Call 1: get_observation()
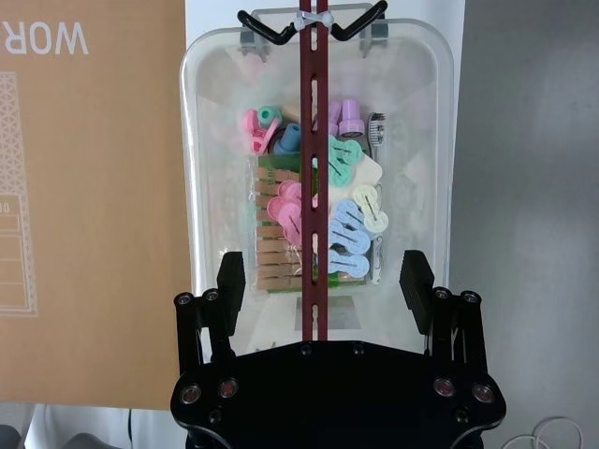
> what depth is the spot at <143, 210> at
47.5 cm
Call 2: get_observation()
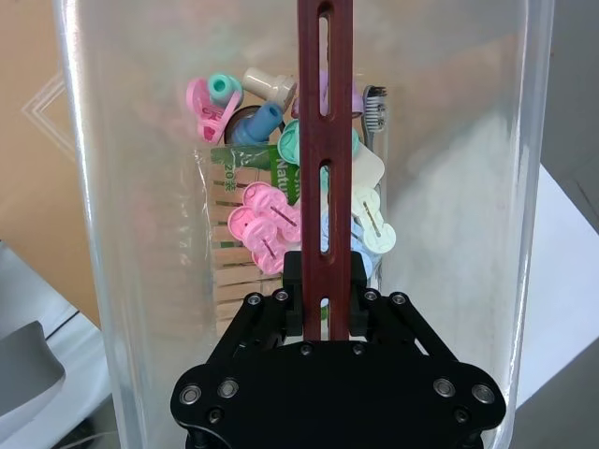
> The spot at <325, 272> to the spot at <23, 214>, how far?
44.2 cm
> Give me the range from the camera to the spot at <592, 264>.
44.5 cm
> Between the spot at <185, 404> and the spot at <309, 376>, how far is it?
3.7 cm
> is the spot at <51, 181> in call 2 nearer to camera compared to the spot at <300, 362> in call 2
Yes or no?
no
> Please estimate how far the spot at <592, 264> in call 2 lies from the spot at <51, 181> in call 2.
66.2 cm
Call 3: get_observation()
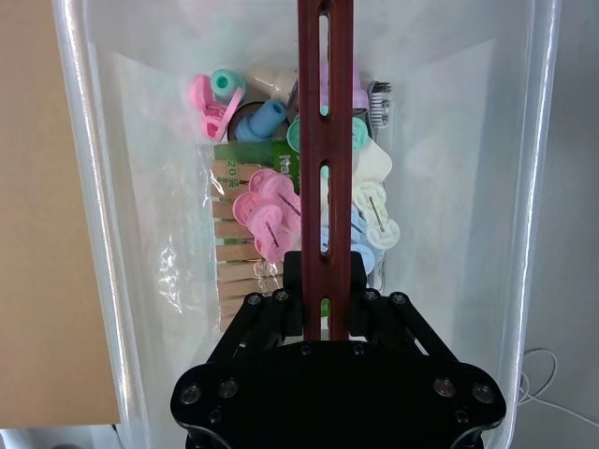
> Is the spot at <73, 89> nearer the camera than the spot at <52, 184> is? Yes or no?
yes
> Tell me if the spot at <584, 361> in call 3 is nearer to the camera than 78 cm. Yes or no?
no
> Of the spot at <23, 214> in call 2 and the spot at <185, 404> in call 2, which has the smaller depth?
the spot at <185, 404> in call 2
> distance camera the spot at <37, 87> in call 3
31.9 cm
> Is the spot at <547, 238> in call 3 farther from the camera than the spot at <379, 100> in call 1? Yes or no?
yes
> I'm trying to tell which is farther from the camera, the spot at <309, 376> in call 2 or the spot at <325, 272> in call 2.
the spot at <325, 272> in call 2
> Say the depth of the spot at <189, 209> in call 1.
27.1 cm
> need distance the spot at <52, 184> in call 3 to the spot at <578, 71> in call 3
101.1 cm
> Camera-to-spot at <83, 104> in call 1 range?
45.7 cm
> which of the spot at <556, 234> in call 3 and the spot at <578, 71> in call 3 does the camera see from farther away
the spot at <556, 234> in call 3
